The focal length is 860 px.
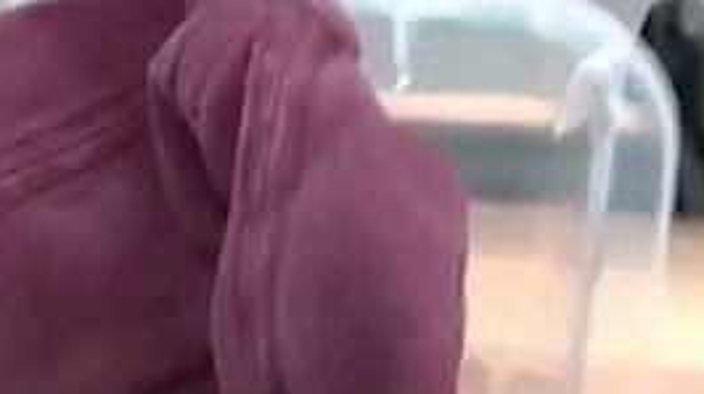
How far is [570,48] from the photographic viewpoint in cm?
16.4

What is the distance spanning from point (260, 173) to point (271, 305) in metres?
0.018

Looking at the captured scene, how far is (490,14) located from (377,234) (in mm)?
85

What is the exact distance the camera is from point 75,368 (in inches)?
5.67

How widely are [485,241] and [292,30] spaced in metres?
0.191

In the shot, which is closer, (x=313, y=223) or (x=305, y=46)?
(x=313, y=223)

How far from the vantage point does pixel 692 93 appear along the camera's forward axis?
11.66 inches

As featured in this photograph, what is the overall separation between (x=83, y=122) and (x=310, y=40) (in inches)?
2.04

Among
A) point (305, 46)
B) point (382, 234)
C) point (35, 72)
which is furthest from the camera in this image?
point (35, 72)

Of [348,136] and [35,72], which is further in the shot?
[35,72]

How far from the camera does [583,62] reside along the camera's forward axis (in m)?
0.163

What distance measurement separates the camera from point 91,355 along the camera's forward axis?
0.144 m

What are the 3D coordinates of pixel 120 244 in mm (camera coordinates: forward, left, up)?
(146, 40, -8)

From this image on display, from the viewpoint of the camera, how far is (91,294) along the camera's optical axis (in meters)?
0.145

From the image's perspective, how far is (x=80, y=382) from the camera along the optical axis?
0.144 metres

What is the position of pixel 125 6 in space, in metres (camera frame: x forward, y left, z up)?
(0.153, 0.040, 0.034)

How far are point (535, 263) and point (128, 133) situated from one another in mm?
181

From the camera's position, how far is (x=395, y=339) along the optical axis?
3.56 inches

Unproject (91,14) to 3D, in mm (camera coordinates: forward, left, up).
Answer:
(155, 47, 33)

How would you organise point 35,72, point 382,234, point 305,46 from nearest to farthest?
point 382,234, point 305,46, point 35,72

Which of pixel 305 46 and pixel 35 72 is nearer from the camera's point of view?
pixel 305 46

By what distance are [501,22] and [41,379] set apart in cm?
10.6

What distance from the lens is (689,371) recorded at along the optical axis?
0.908 feet
